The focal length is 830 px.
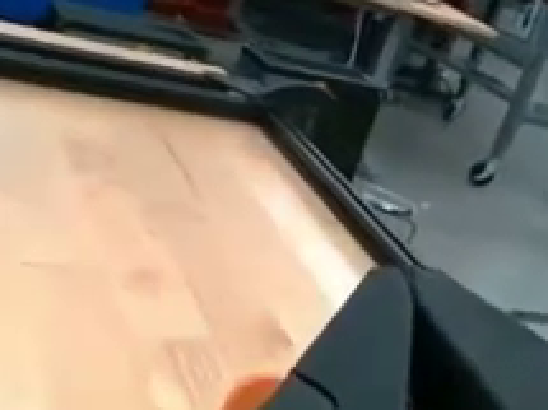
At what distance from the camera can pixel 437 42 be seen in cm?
380.8

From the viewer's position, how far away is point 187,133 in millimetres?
689

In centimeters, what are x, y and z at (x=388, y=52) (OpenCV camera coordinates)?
(42.8, -56.7, 300.3)

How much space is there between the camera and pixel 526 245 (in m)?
2.845

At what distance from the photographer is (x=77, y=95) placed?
694mm

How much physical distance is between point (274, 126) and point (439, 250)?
1.910m

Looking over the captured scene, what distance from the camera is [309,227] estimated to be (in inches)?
23.18

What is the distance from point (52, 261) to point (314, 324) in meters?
0.147

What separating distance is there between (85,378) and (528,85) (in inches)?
120.54

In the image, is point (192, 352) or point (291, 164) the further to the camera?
point (291, 164)

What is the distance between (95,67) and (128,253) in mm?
303

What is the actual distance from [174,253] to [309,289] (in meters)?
0.084

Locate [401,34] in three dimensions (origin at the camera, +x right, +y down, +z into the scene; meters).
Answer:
(0.475, -0.632, 2.992)

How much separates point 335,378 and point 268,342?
367 mm

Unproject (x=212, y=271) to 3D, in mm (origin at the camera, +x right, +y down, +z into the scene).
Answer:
(-35, 38, 489)

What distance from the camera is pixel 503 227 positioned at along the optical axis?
293.5 centimetres

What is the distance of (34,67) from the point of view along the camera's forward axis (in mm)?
682

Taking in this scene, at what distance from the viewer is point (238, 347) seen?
42.4cm

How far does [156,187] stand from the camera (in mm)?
574
